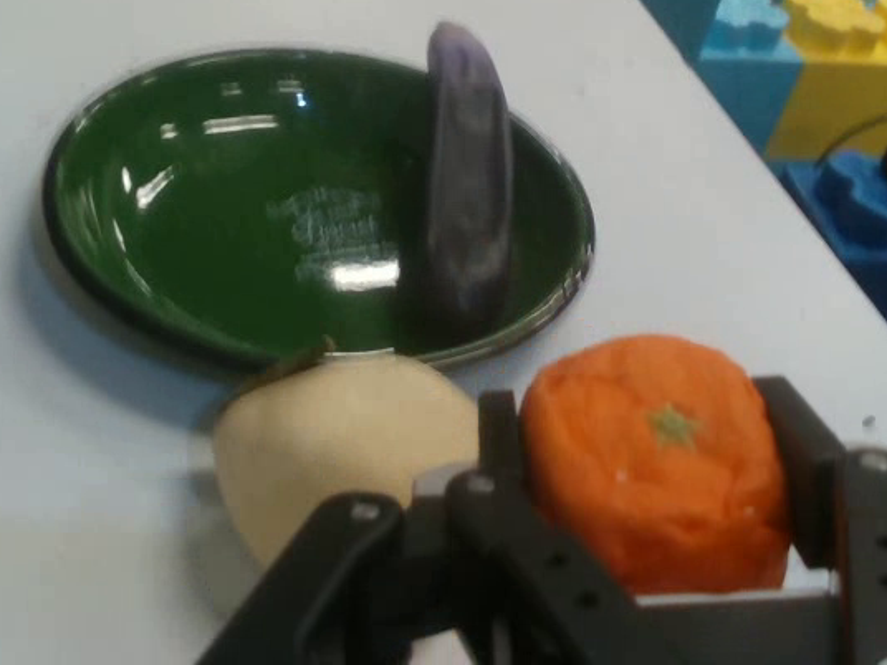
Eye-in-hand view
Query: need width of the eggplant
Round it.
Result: Around 3 cm.
